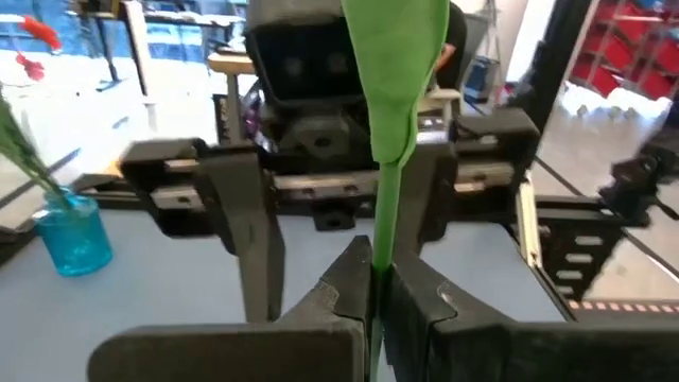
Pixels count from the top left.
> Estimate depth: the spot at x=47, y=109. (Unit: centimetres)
320.1 cm.
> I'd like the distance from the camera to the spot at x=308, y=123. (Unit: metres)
0.155 m.
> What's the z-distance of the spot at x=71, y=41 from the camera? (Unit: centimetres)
345.7 cm.
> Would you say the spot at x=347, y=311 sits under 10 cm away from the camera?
Yes.
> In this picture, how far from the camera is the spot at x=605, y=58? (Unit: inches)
155.6 in.
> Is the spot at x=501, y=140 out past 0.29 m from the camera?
No.
